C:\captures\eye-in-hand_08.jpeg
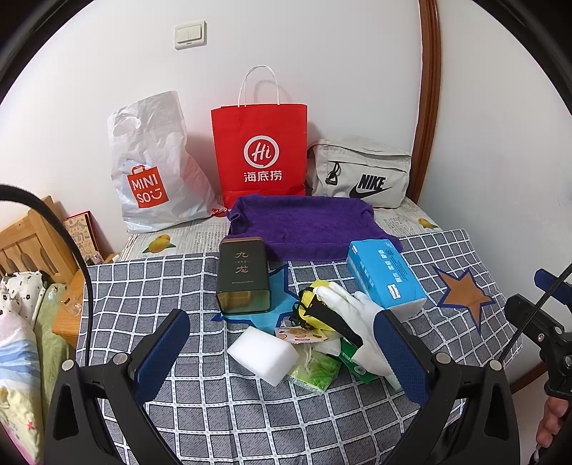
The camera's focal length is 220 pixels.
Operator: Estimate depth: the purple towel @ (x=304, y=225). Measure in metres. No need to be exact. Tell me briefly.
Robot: Estimated at 0.52m.
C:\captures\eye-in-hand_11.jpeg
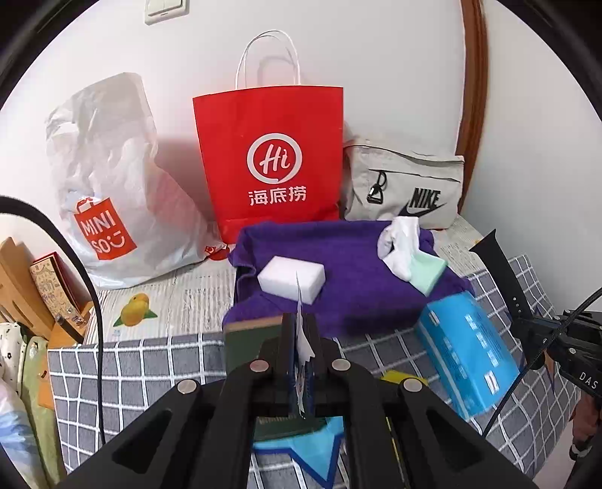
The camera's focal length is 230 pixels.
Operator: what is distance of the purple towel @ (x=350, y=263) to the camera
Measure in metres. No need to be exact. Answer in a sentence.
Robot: The camera is 0.38m from the purple towel @ (x=350, y=263).
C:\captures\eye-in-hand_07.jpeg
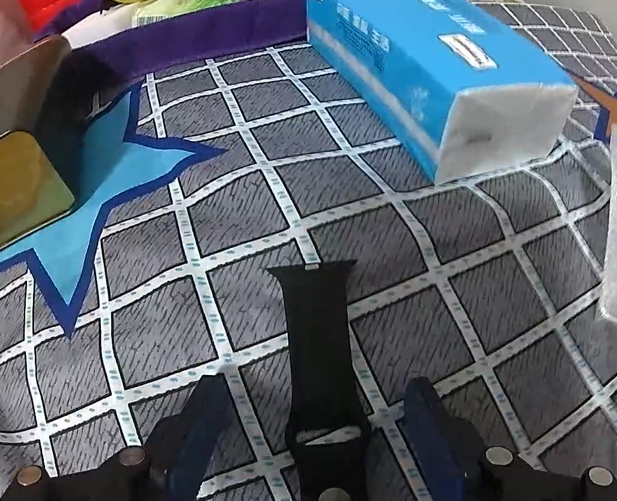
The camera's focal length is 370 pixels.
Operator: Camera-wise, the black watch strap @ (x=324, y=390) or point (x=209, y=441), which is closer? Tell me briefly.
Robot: Point (x=209, y=441), I think.
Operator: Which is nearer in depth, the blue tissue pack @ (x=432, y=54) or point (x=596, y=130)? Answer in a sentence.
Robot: The blue tissue pack @ (x=432, y=54) is nearer.
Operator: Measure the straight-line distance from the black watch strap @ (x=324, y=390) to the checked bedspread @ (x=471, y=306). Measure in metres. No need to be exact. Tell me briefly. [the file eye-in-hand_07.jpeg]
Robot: Around 0.07m.
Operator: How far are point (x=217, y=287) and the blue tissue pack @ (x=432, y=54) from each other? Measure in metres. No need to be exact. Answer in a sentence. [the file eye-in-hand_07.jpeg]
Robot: I get 0.13m.
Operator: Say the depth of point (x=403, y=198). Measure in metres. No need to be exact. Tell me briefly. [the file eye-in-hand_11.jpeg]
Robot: 0.41m.
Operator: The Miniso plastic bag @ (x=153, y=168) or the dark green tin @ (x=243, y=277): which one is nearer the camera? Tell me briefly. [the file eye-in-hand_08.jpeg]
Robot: The dark green tin.
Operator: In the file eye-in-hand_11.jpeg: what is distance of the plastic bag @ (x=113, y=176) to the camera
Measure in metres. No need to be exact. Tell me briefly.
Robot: Around 0.21m.
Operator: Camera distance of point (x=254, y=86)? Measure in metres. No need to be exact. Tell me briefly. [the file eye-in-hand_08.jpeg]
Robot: Around 0.50m.
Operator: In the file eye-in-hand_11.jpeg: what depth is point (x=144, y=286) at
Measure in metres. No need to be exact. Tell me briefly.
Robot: 0.34m.
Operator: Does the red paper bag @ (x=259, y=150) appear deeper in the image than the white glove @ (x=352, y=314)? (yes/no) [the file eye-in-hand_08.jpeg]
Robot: Yes.
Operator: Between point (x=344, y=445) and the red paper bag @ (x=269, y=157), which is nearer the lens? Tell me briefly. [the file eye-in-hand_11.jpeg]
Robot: Point (x=344, y=445), I think.
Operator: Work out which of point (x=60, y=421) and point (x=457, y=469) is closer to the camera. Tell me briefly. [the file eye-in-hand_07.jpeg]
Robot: Point (x=457, y=469), by the look of it.
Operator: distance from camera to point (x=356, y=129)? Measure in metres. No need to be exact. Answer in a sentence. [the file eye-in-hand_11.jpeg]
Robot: Its depth is about 0.47m.
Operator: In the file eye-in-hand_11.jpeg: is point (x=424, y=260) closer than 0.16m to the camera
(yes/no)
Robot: No.
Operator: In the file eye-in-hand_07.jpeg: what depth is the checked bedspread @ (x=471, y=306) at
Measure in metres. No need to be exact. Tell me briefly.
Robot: Somewhere near 0.13m.
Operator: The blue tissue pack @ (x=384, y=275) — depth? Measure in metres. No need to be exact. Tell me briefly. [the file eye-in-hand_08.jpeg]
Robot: Somewhere near 0.33m.
